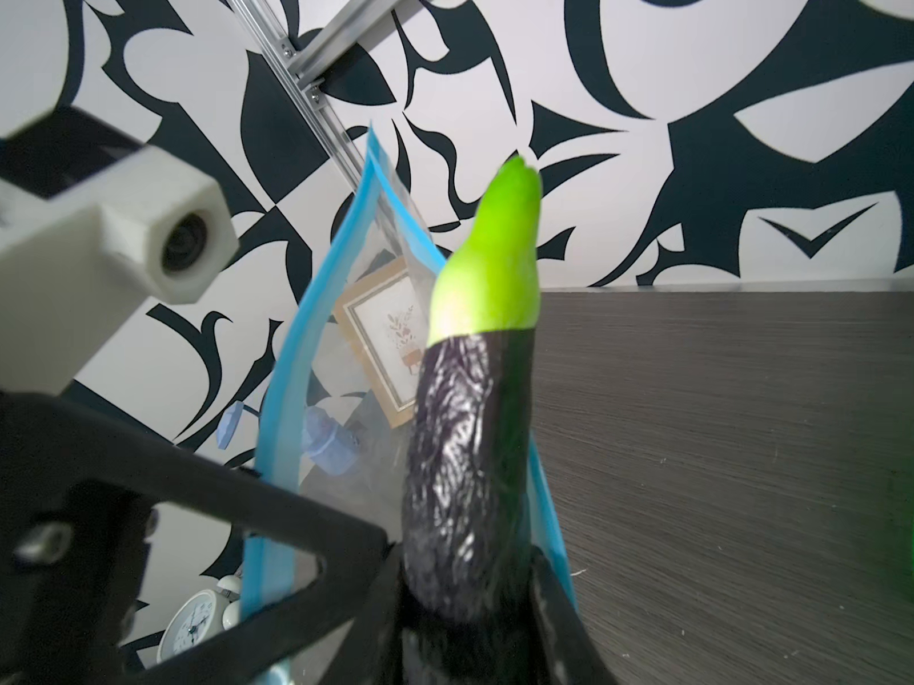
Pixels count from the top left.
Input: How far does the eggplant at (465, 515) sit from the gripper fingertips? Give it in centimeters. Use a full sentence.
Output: The distance separating the eggplant at (465, 515) from the fingertips is 4 cm.
